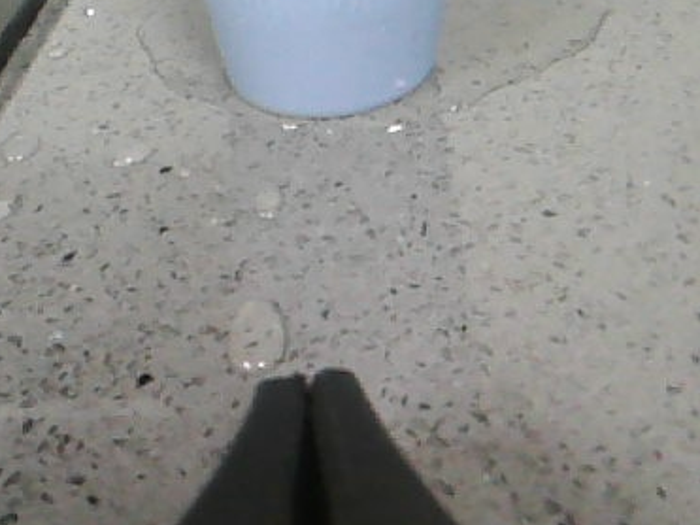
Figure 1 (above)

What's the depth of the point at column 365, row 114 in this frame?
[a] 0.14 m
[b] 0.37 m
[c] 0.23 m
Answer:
c
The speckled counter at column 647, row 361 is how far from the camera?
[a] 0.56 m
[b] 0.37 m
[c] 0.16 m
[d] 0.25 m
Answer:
c
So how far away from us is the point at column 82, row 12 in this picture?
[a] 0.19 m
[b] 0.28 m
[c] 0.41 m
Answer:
b
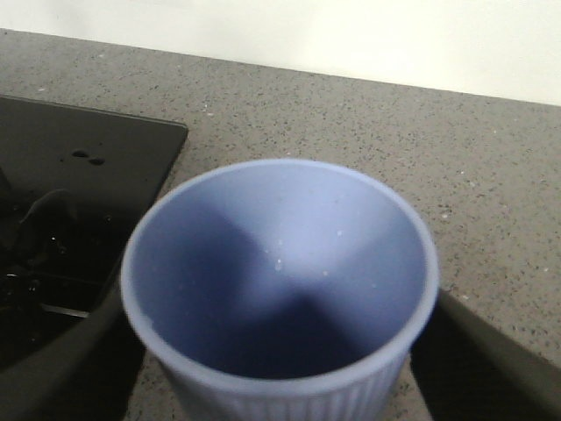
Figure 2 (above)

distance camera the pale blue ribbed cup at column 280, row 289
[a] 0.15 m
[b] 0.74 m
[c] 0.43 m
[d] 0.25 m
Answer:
a
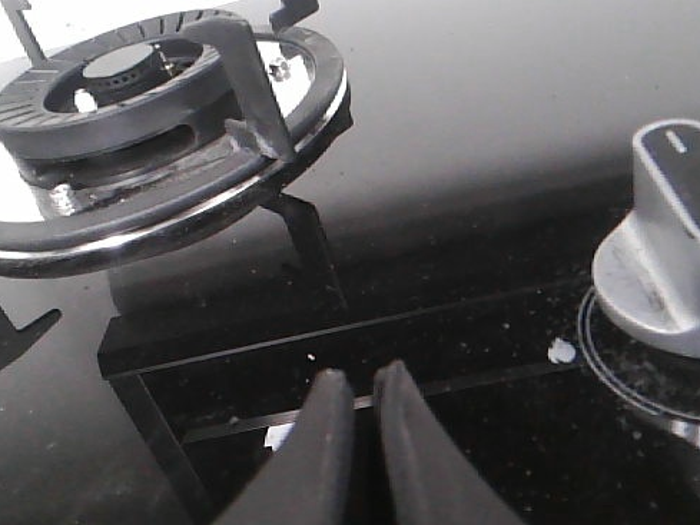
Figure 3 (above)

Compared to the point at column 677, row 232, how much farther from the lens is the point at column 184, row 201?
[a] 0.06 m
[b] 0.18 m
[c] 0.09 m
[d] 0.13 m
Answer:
d
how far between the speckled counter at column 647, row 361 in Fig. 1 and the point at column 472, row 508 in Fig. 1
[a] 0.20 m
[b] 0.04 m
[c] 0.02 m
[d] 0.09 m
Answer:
b
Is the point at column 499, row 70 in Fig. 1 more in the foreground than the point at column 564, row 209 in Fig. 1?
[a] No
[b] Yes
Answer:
a
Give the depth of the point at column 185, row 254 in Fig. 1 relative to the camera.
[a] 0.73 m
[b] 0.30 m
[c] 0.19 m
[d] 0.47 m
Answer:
c
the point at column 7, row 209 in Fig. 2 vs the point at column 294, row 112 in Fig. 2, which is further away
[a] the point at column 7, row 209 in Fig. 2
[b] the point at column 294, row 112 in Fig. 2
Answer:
b
